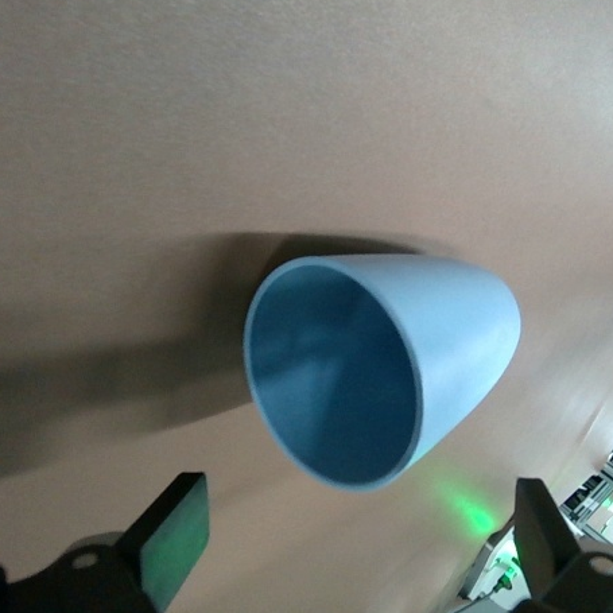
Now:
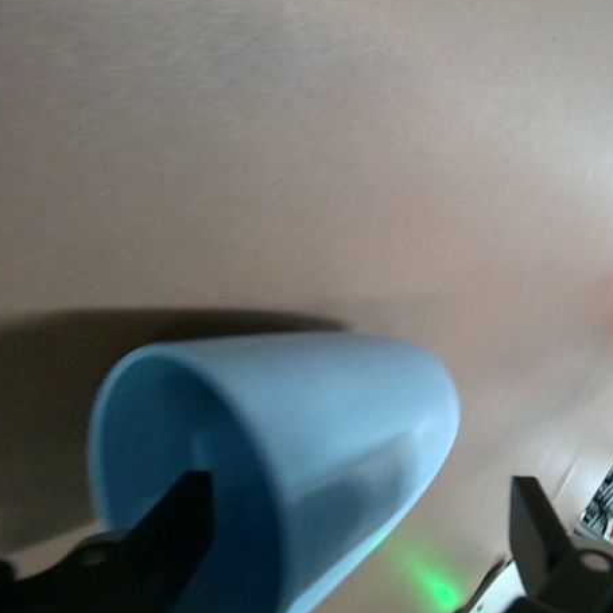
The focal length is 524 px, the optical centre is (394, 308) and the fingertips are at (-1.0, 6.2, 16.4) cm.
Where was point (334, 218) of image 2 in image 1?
[420, 160]
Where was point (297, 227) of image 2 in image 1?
[393, 167]
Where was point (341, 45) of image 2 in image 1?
[434, 13]
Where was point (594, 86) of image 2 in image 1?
out of view
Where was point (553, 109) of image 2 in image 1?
[599, 58]
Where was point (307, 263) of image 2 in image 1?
[398, 198]
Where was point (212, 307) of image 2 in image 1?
[330, 233]
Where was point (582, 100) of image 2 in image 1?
out of view
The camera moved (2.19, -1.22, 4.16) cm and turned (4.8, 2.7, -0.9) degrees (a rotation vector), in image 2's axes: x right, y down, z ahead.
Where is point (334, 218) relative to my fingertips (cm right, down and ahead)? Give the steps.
Same point in image 1: (420, 160)
Lens distortion: small
Without the rotation = (420, 160) rotated by (-4.8, -2.7, 0.9) degrees = (397, 207)
Disparity in x = 397 - 334 = 63 px
Pixels from centre = 397 - 394 = 3 px
Depth = (focal length * move right - pixels from centre * move ahead) / disparity = (524 * 2.19 - 3 * 4.16) / 63 = (1147.56 - 12.48) / 63 = 1135.08 / 63 = 18.0 cm
Right of the camera = (x - centre x) * depth / focal length = (334 - 394) * 18.0 / 524 = -2.1 cm
Down from the camera = (y - centre y) * depth / focal length = (218 - 308) * 18.0 / 524 = -3.1 cm
Offset = (right, down, depth) - fingertips = (-2.1, -3.1, 18.0) - (-1.0, 6.2, 16.4) = (-1.1, -9.3, 1.6) cm
Between the fingers? no
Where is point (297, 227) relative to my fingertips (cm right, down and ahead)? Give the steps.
Same point in image 1: (393, 167)
Lens distortion: small
Without the rotation = (393, 167) rotated by (-4.8, -2.7, 0.9) degrees = (370, 213)
Disparity in x = 370 - 297 = 73 px
Pixels from centre = 370 - 394 = -24 px
Depth = (focal length * move right - pixels from centre * move ahead) / disparity = (524 * 2.19 - (-24) * 4.16) / 73 = (1147.56 - (-99.84)) / 73 = 1247.4 / 73 = 17.1 cm
Right of the camera = (x - centre x) * depth / focal length = (297 - 394) * 17.1 / 524 = -3.2 cm
Down from the camera = (y - centre y) * depth / focal length = (227 - 308) * 17.1 / 524 = -2.6 cm
Offset = (right, down, depth) - fingertips = (-3.2, -2.6, 17.1) - (-1.0, 6.2, 16.4) = (-2.2, -8.8, 0.7) cm
Between the fingers? no
